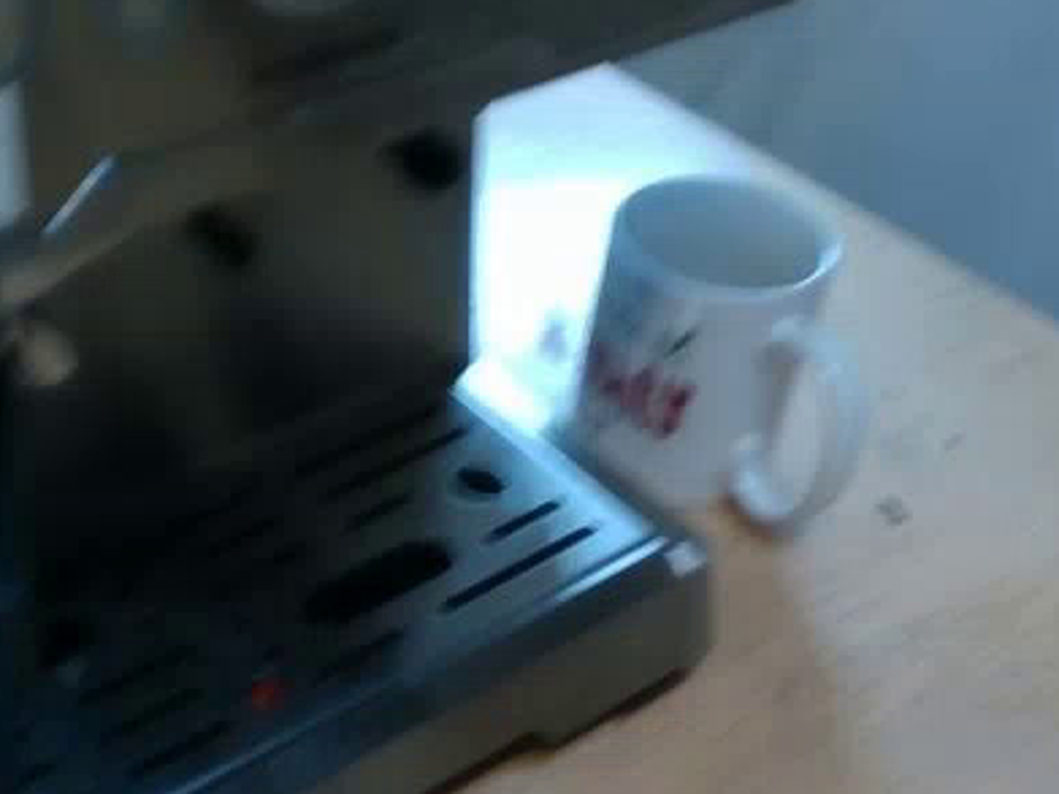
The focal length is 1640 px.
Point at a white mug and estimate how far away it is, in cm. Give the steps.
Pixel: (683, 326)
Edges: (702, 502), (769, 190)
Size in the image = sqrt((769 - 702)^2 + (502 - 190)^2) = 319 px
Real size ≈ 11.7 cm
Depth = focal length * real size / size in the image = 1640 * 11.7 / 319 = 60.2 cm
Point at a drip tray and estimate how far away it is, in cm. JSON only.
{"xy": [407, 600], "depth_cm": 49.4}
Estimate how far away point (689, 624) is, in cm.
52.8
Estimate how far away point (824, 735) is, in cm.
54.1
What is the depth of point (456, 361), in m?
0.58
